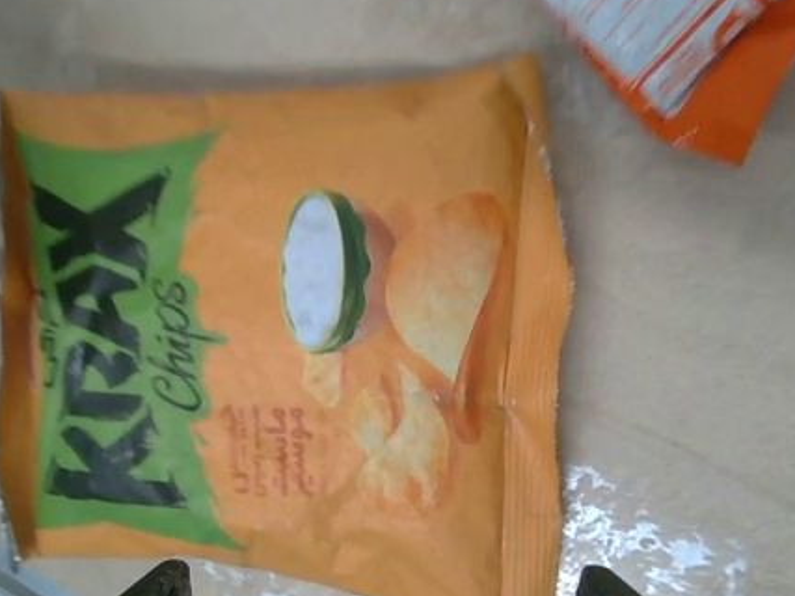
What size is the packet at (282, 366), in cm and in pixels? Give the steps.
Physical span ≈ 14.3 cm
Endpoints: (274, 92), (289, 574)
Span in pixels = √((289 - 274)² + (574 - 92)²) = 482 px
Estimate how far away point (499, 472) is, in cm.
20.2
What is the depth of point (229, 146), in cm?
20.1
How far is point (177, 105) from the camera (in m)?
0.211
